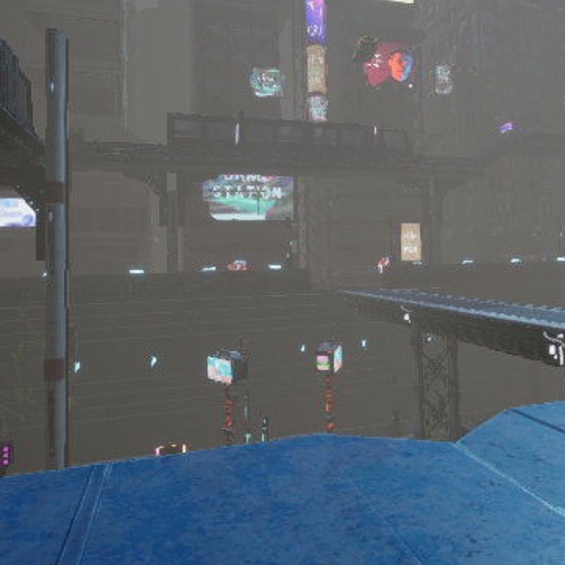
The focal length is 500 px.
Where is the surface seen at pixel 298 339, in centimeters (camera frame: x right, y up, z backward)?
(157, -473, -4410)

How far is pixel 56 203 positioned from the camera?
26517 millimetres

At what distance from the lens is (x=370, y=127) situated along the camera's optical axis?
45.1m

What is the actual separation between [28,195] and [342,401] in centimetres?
2986

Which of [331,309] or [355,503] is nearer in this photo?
[355,503]

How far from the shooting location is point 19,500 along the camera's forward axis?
1802 mm

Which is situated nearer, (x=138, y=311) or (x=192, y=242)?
(x=138, y=311)

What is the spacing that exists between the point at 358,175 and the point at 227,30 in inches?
813

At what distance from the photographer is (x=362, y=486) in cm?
173

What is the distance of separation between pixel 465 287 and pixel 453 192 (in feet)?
65.9

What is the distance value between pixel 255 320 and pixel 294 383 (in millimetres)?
6405

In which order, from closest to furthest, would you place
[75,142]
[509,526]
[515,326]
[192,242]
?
[509,526], [515,326], [75,142], [192,242]

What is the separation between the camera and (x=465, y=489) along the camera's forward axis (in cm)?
166

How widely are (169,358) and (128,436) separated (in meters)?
6.53

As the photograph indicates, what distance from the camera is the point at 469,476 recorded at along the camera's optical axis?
174 cm

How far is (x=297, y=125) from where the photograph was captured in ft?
143

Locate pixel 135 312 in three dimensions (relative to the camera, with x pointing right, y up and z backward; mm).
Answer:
(-11479, -2163, -41198)

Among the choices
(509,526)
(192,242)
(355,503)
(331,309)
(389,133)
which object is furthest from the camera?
(389,133)

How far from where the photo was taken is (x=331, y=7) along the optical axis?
58242 mm

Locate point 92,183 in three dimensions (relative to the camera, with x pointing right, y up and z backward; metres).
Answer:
(-19.84, 10.76, -54.14)

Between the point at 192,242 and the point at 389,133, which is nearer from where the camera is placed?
the point at 192,242

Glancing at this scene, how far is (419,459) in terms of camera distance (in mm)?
1914

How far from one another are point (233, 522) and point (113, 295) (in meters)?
41.9
